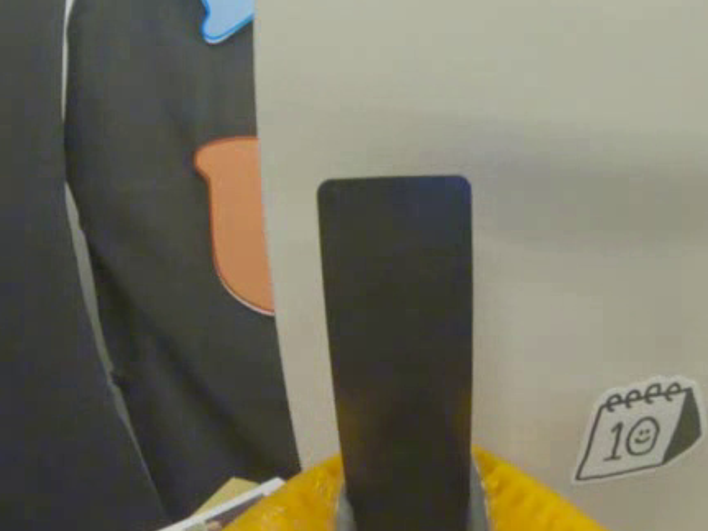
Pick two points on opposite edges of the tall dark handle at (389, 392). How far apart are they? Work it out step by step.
Actual span ≈ 3.3 cm
Endpoints: (333, 394), (471, 391)
Apparent span = √((471 - 333)² + (394 - 391)²) = 138 px
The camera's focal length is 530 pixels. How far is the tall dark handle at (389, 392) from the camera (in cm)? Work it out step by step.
Distance = focal length × actual span / apparent span = 530 × 3.3 / 138 = 12.7 cm
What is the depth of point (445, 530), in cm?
12.5
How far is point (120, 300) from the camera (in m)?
0.947
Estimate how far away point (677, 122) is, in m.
0.150
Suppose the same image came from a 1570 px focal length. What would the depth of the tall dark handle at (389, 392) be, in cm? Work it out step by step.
Distance = focal length × actual span / apparent span = 1570 × 3.3 / 138 = 37.5 cm
